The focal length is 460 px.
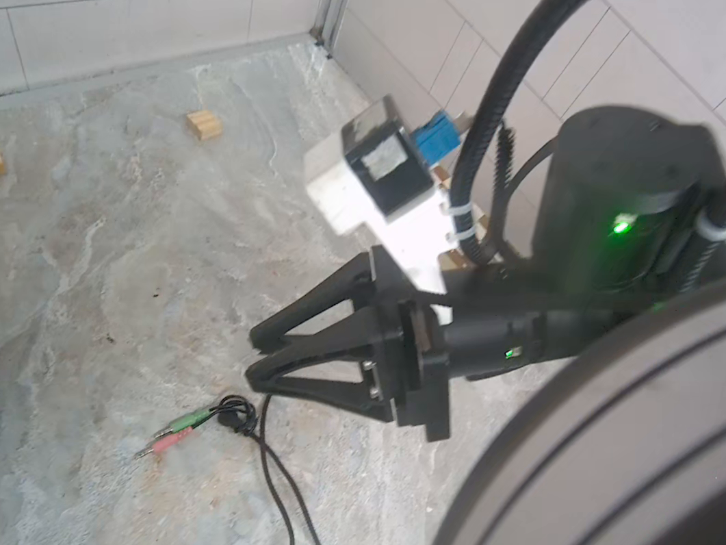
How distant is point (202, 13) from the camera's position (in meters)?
0.70

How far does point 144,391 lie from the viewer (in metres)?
0.45

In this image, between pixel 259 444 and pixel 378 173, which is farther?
pixel 259 444

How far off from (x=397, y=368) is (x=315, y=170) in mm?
98

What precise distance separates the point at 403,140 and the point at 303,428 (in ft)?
1.20

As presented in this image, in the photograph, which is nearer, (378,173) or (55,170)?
(378,173)

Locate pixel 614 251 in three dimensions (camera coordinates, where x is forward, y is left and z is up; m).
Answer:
(0.182, -0.106, 0.008)

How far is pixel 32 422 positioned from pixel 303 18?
694mm

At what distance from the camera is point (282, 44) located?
0.79 metres

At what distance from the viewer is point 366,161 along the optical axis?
178 millimetres

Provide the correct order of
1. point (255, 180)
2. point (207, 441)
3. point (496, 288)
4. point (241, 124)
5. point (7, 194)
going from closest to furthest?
point (496, 288), point (207, 441), point (7, 194), point (255, 180), point (241, 124)

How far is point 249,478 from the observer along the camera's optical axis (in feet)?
1.42

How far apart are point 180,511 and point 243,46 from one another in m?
0.62

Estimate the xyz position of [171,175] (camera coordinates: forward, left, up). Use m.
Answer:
(0.584, 0.221, 0.103)

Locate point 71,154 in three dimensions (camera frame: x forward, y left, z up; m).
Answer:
(0.555, 0.312, 0.117)

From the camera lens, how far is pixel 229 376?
47.7 centimetres

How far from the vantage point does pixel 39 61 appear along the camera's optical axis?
594 millimetres

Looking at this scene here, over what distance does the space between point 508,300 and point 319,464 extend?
0.31 metres

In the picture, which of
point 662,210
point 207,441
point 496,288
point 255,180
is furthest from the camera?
point 255,180

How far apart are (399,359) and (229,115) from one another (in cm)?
53.9

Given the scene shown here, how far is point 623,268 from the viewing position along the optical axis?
18.9 centimetres

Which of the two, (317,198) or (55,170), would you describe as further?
(55,170)

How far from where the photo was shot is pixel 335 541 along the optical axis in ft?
1.40
